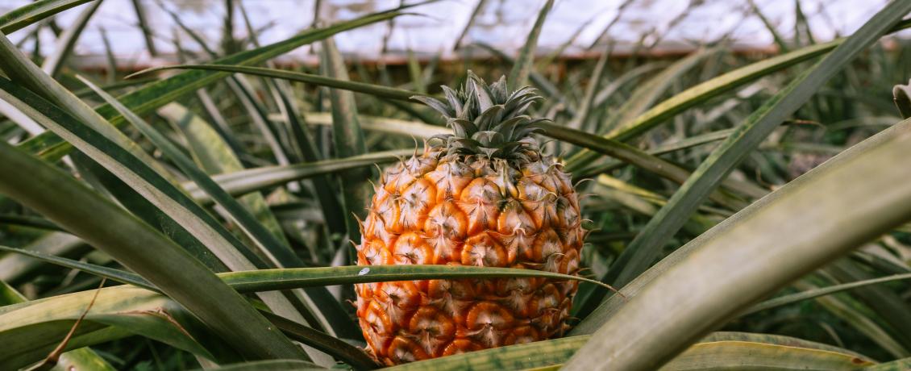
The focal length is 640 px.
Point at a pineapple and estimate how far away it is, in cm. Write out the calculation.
Location: (470, 227)
Edge pixels: (426, 358), (519, 90)
Size in the image = √((519 − 426)² + (358 − 90)²) = 284 px
Actual size ≈ 15.3 cm
Depth = focal length × actual size / size in the image = 640 × 15.3 / 284 = 34.5 cm
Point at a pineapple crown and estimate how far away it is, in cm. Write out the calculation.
Location: (488, 119)
Edge pixels: (412, 97), (536, 131)
Size in the image = √((536 − 412)² + (131 − 97)²) = 129 px
Actual size ≈ 7.5 cm
Depth = focal length × actual size / size in the image = 640 × 7.5 / 129 = 37.2 cm
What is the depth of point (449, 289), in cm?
32.9
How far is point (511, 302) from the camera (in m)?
0.334
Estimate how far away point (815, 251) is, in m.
0.165
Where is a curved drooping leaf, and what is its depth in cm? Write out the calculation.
Location: (201, 79)
Edge pixels: (22, 147), (422, 2)
Size in the image = √((422 − 22)² + (147 − 2)²) = 425 px
Actual size ≈ 26.7 cm
Depth = focal length × actual size / size in the image = 640 × 26.7 / 425 = 40.2 cm
